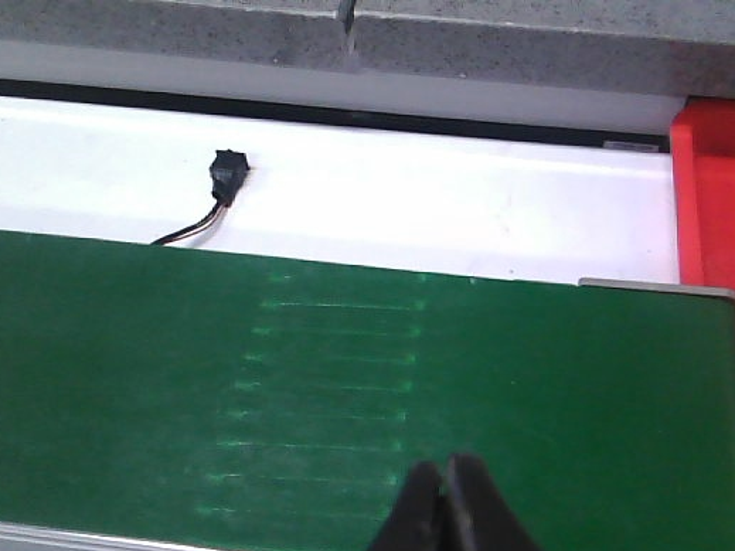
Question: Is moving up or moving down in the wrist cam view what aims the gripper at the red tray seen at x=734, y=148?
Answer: Up, in its own frame.

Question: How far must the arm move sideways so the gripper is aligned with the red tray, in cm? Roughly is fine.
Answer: Just about 19 cm right.

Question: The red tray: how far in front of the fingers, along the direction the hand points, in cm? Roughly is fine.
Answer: Roughly 38 cm.

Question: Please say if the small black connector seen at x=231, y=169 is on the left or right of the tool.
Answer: Going by the photo, left.

